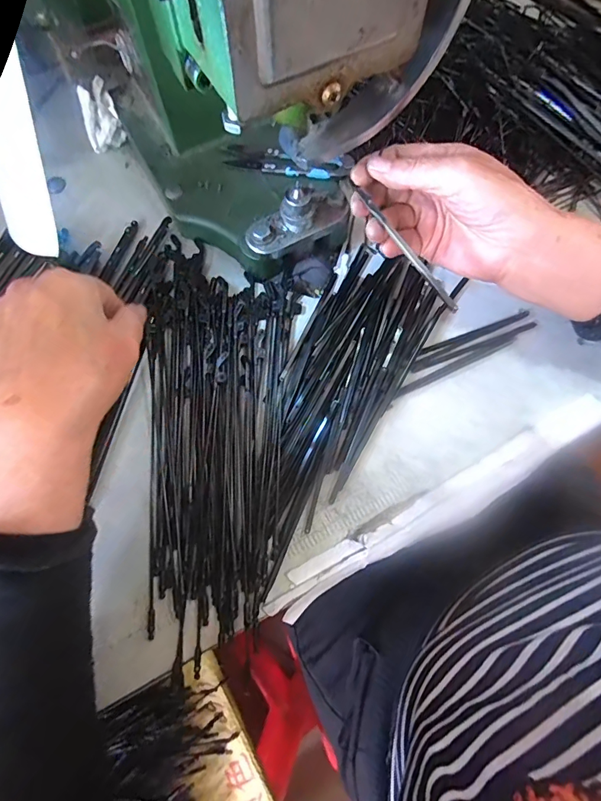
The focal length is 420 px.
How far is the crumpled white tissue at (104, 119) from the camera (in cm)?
34.1
